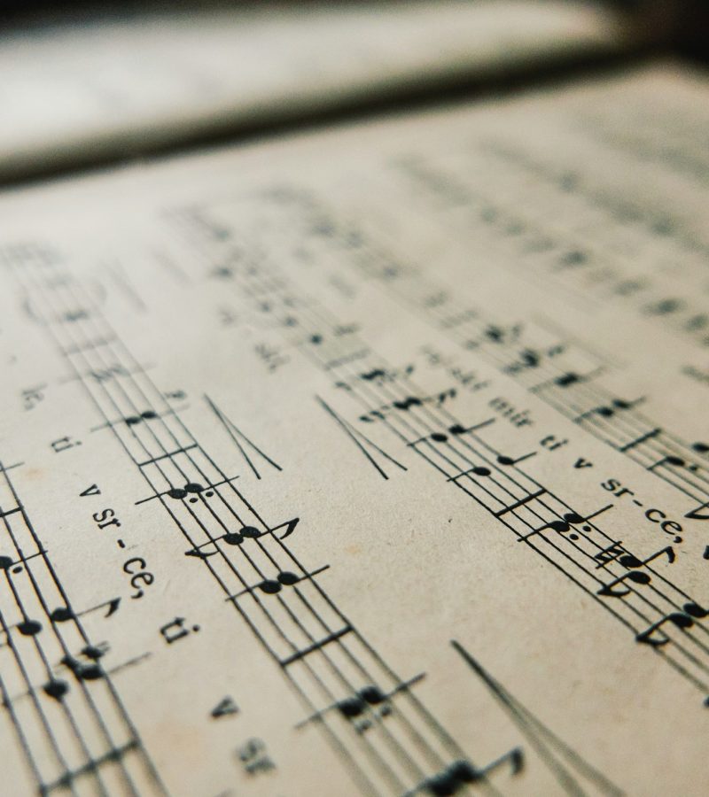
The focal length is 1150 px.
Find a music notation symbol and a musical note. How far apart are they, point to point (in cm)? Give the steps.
Music notation symbol: at (364, 703), depth ~ 9.9 cm
Musical note: at (634, 572), depth ~ 11.1 cm
Difference across the image ~ 2.8 cm
Depth difference = 11.1 - 9.9 = 1.2 cm
Distance = sqrt(difference across the image**2 + depth difference**2) = sqrt(2.8**2 + 1.2**2) = 3.0 cm
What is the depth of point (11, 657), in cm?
10.1
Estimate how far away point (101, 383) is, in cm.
13.5
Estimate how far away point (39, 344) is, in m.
0.142
